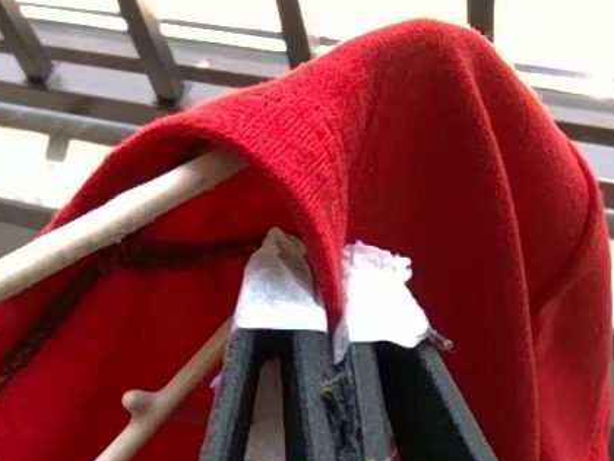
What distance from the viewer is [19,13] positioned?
30.56 inches

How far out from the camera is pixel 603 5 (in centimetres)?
64.2

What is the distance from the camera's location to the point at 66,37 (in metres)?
0.829

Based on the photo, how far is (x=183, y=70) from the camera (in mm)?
790

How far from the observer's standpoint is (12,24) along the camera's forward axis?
0.773m

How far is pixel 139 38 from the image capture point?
73.7 cm

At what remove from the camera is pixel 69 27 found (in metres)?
0.834
